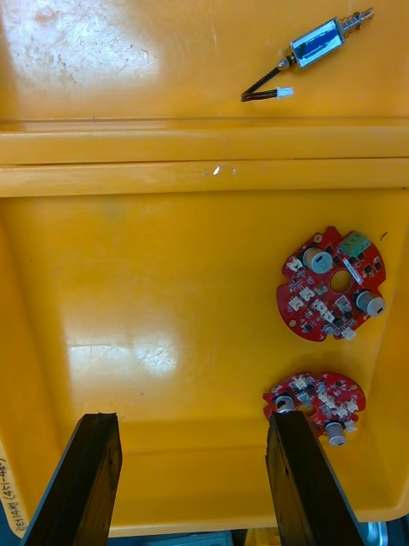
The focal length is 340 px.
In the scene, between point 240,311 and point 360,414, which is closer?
point 240,311

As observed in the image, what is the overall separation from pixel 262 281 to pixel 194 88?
0.147 meters

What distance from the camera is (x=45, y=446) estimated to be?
0.988 ft

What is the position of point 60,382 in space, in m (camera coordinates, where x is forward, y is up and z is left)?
(0.297, -0.105, 0.122)

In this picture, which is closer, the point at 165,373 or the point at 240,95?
the point at 240,95

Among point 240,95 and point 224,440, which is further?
point 224,440

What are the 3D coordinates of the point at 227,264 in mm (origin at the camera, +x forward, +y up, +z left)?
(258, 1, -24)

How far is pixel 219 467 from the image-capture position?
32.2cm

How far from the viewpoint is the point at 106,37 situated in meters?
0.199

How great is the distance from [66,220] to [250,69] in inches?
6.29

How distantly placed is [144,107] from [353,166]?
132 millimetres

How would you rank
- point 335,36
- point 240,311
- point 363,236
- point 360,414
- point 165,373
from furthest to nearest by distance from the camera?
point 360,414, point 165,373, point 240,311, point 363,236, point 335,36

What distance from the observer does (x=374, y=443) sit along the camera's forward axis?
1.028 ft

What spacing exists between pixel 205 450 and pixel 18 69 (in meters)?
0.355

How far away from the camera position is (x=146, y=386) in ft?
0.991

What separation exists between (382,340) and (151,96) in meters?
0.272

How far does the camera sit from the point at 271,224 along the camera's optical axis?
0.247 meters

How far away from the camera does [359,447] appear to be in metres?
0.326

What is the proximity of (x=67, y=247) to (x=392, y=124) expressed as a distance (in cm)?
23.9

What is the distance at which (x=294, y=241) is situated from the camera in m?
0.253

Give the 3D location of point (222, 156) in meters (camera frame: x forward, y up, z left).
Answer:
(0.166, 0.054, -0.013)

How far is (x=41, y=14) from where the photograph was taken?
0.194 m

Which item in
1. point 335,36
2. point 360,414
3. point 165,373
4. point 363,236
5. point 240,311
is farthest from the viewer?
point 360,414
